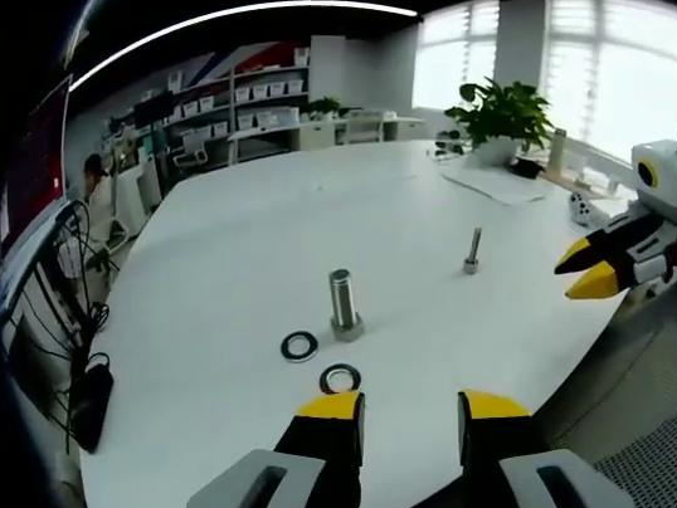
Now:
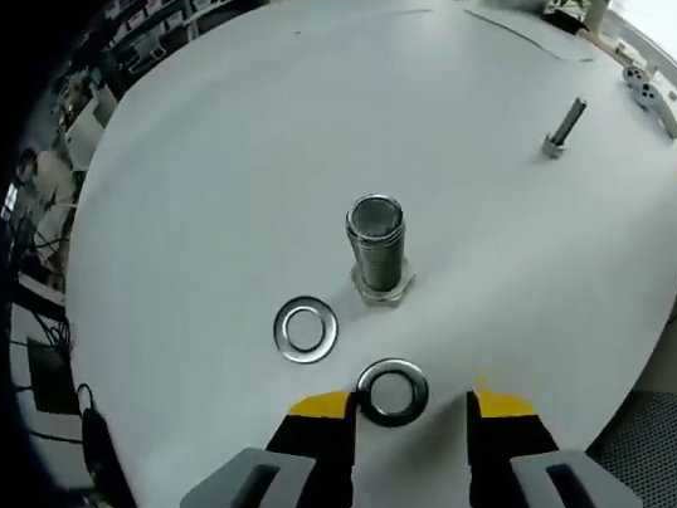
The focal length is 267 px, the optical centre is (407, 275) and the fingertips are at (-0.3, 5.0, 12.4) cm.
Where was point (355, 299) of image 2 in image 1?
[331, 336]
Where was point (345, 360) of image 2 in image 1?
[318, 363]
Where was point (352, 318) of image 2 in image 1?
[327, 345]
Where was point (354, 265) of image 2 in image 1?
[333, 317]
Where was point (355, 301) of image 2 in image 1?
[330, 337]
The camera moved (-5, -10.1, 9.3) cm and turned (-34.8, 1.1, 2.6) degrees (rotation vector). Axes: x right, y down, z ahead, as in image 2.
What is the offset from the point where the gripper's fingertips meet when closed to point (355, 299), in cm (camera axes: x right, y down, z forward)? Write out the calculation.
Same point in image 1: (331, 336)
Lens distortion: small
Without the rotation = (331, 336) rotated by (34.8, -1.1, -2.6) degrees = (321, 171)
Parallax in y = 171 − 299 = -128 px
Pixels from centre = 171 − 275 = -104 px
Depth = (focal length × move down − pixels from centre × move ahead) ÷ parallax = (267 × (-10.1) − (-104) × 9.3) ÷ (-128) = (-2696.7 − (-967.2)) ÷ (-128) = -1729.5 ÷ (-128) = 13.5 cm
Right of the camera = (x − centre x) × depth ÷ focal length = (355 − 407) × 13.5 ÷ 267 = -2.6 cm
Down from the camera = (y − centre y) × depth ÷ focal length = (299 − 275) × 13.5 ÷ 267 = 1.2 cm
Offset = (right, down, depth) − fingertips = (-2.6, 1.2, 13.5) − (-0.3, 5.0, 12.4) = (-2.3, -3.8, 1.1) cm
If I closed now, would that point be between the fingertips? no
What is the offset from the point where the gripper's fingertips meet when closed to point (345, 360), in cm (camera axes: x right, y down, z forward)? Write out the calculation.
Same point in image 1: (318, 363)
Lens distortion: small
Without the rotation = (318, 363) rotated by (34.8, -1.1, -2.6) degrees = (314, 200)
Parallax in y = 200 − 360 = -160 px
Pixels from centre = 200 − 275 = -75 px
Depth = (focal length × move down − pixels from centre × move ahead) ÷ parallax = (267 × (-10.1) − (-75) × 9.3) ÷ (-160) = (-2696.7 − (-697.5)) ÷ (-160) = -1999.2 ÷ (-160) = 12.5 cm
Right of the camera ≈ -3.0 cm
Down from the camera ≈ 4.2 cm
Offset = (right, down, depth) − fingertips = (-3.0, 4.2, 12.5) − (-0.3, 5.0, 12.4) = (-2.7, -0.8, 0.1) cm
If I closed now, would that point be between the fingertips? maybe
